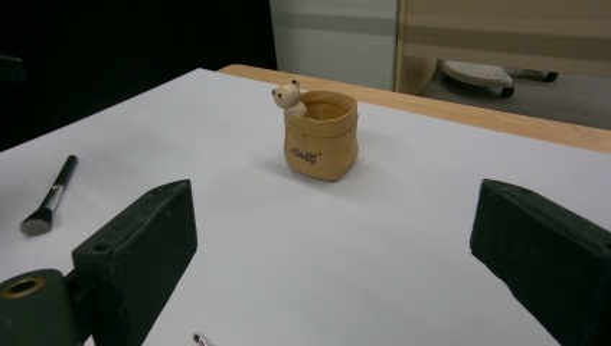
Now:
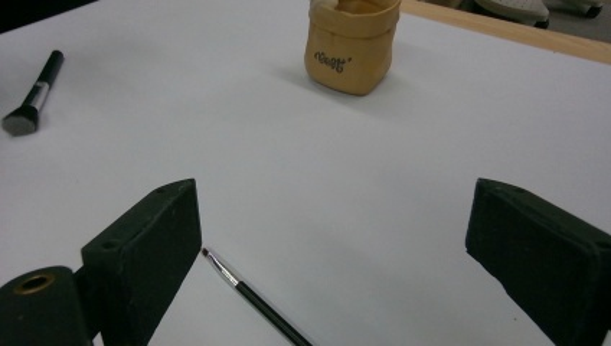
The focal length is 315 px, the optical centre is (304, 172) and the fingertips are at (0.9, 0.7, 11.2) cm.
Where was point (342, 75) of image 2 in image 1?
[315, 166]
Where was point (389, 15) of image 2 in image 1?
[349, 117]
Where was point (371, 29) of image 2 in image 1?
[334, 130]
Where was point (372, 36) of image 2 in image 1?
[336, 135]
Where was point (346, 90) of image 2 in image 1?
[321, 177]
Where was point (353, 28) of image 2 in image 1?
[320, 130]
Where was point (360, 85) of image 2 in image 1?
[332, 173]
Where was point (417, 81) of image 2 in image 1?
[382, 164]
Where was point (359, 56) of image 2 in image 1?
[327, 151]
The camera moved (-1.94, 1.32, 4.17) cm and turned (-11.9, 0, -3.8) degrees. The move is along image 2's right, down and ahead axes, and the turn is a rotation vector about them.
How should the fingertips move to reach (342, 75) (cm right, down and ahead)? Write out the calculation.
Match in image 1: (315, 166)
Lens distortion: small
With the camera's turn undone = (315, 166) rotated by (11.9, 0, 3.8) degrees = (318, 100)
Disparity in y = 100 - 75 = 25 px
Pixels from centre = 100 - 172 = -72 px
Depth = (focal length * move down - pixels from centre * move ahead) / disparity = (315 * 1.32 - (-72) * 4.17) / 25 = (415.8 - (-300.24)) / 25 = 716.04 / 25 = 28.6 cm
Right of the camera = (x - centre x) * depth / focal length = (342 - 304) * 28.6 / 315 = 3.5 cm
Down from the camera = (y - centre y) * depth / focal length = (75 - 172) * 28.6 / 315 = -8.8 cm
From the fingertips = (right, down, depth) - fingertips = (3.5, -8.8, 28.6) - (0.9, 0.7, 11.2) = (2.6, -9.5, 17.4) cm
Would the fingertips close on that exact spot? no
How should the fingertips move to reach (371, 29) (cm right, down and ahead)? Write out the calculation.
Match in image 1: (334, 130)
Lens distortion: small
With the camera's turn undone = (334, 130) rotated by (11.9, 0, 3.8) degrees = (341, 63)
Disparity in y = 63 - 29 = 34 px
Pixels from centre = 63 - 172 = -109 px
Depth = (focal length * move down - pixels from centre * move ahead) / disparity = (315 * 1.32 - (-109) * 4.17) / 34 = (415.8 - (-454.53)) / 34 = 870.33 / 34 = 25.6 cm
Right of the camera = (x - centre x) * depth / focal length = (371 - 304) * 25.6 / 315 = 5.4 cm
Down from the camera = (y - centre y) * depth / focal length = (29 - 172) * 25.6 / 315 = -11.6 cm
From the fingertips = (right, down, depth) - fingertips = (5.4, -11.6, 25.6) - (0.9, 0.7, 11.2) = (4.5, -12.3, 14.4) cm
Would the fingertips close on that exact spot? no
